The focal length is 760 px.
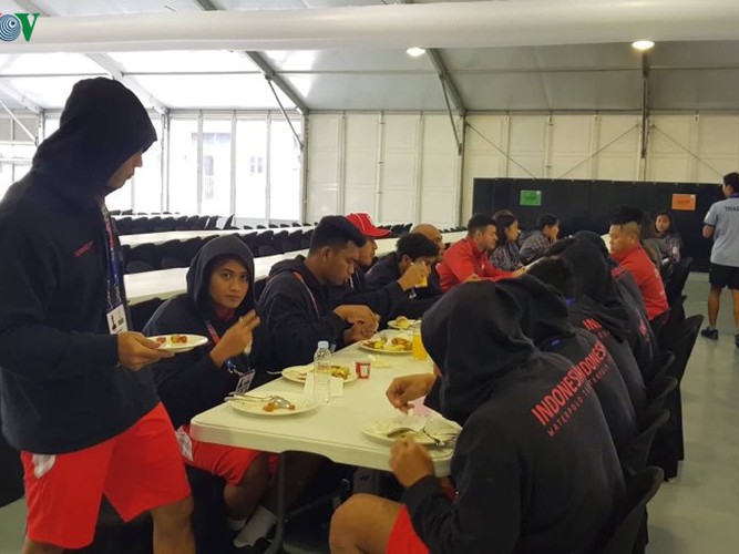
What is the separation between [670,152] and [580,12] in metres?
7.29

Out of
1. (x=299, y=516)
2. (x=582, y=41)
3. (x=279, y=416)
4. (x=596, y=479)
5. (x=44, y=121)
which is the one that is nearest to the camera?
(x=596, y=479)

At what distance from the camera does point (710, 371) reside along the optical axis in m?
6.19

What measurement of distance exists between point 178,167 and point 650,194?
10771mm

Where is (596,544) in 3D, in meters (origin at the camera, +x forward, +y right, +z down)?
(1.81, 0.54, 0.64)

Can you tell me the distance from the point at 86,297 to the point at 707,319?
8.41m

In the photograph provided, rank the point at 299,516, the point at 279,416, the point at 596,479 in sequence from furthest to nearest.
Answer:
the point at 299,516, the point at 279,416, the point at 596,479

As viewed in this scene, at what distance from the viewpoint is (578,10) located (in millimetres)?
8057

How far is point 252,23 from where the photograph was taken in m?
9.22

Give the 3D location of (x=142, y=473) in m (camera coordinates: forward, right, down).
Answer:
(2.05, -0.61, 0.53)

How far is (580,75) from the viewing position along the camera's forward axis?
44.3 ft

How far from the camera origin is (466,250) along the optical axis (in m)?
5.92

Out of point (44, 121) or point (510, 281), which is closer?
point (510, 281)

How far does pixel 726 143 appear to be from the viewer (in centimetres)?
1408

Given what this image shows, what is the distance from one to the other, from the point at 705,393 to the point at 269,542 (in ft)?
13.1

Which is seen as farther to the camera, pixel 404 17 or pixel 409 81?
pixel 409 81

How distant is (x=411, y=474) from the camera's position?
1.90 metres

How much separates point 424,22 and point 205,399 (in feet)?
23.7

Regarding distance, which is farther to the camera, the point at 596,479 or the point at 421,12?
the point at 421,12

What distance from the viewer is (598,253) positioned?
369 centimetres

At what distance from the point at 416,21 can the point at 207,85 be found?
27.0 feet

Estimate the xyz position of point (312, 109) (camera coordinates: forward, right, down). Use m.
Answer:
(16.71, -1.24, -3.69)

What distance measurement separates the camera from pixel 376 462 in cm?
202
